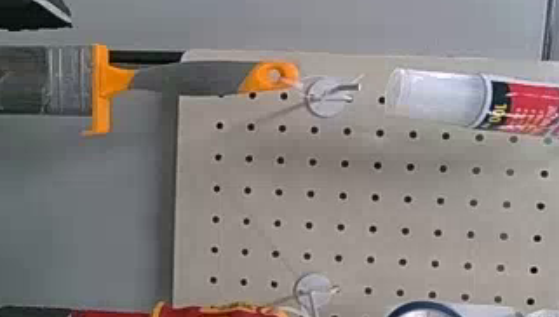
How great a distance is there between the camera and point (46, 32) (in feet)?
1.219

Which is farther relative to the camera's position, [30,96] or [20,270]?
[20,270]

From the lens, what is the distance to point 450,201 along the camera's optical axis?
0.358 metres

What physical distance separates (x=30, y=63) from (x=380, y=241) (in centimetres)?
31.9

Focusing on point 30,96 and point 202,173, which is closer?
point 30,96

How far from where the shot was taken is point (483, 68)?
0.353 metres

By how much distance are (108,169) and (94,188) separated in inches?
1.00

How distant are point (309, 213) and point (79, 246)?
24.3 centimetres

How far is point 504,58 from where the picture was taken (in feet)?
1.214

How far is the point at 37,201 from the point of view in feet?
1.239

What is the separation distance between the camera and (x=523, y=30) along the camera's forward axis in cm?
37.0

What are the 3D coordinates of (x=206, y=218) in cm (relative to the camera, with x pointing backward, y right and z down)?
(-35.1, -6.9, 5.7)

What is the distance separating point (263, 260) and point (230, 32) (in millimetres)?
222

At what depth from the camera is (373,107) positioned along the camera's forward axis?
357mm

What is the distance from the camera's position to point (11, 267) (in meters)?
0.381

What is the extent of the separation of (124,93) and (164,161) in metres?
0.079

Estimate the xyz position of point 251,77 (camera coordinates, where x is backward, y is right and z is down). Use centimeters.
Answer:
(-25.0, -1.9, -5.3)

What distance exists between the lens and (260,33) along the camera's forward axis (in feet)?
1.214

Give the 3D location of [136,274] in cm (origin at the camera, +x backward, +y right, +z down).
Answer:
(-38.1, -15.0, 12.2)

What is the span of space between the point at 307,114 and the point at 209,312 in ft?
0.634
